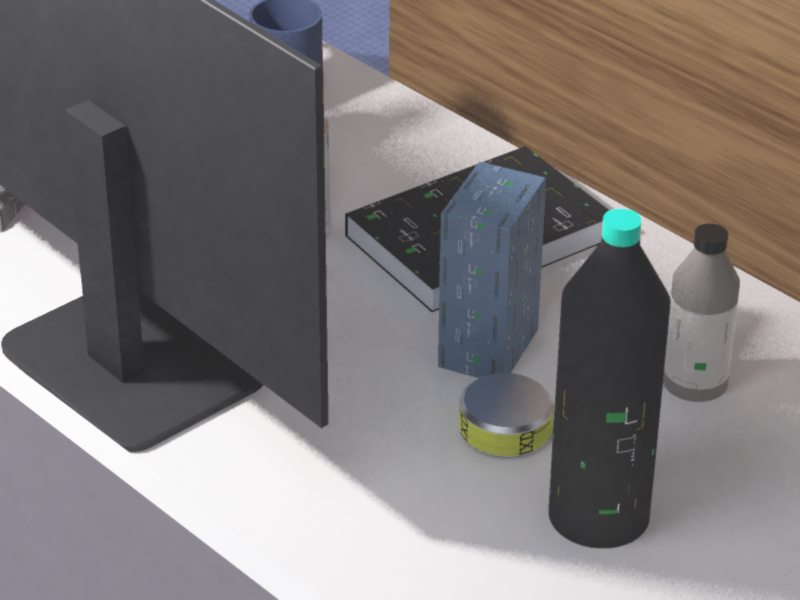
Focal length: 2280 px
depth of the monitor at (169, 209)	2.0 m
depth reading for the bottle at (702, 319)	2.0 m
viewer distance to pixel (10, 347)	2.1 m
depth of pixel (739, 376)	2.1 m
